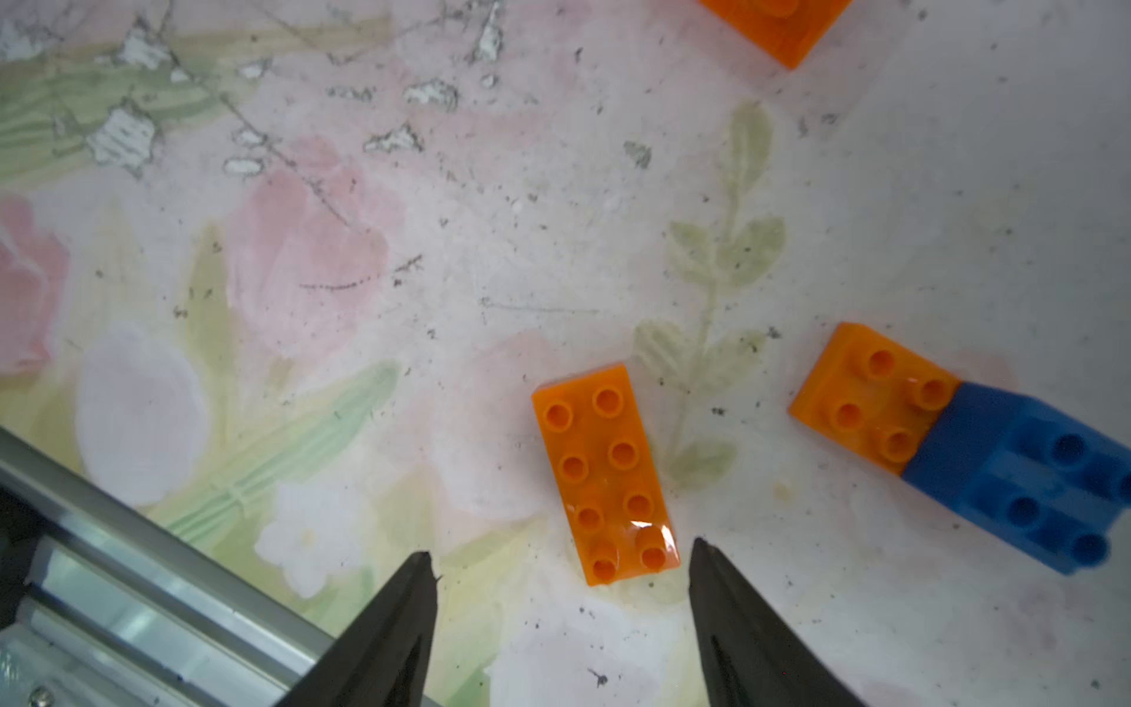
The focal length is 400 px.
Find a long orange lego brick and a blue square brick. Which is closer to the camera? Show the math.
Long orange lego brick: pixel (587, 413), depth ≈ 12.3 cm
Blue square brick: pixel (1022, 469), depth ≈ 9.5 cm
Comparison: 9.5 < 12.3
Answer: blue square brick
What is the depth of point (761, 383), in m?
0.13
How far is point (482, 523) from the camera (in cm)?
14.4
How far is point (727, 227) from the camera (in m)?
0.12
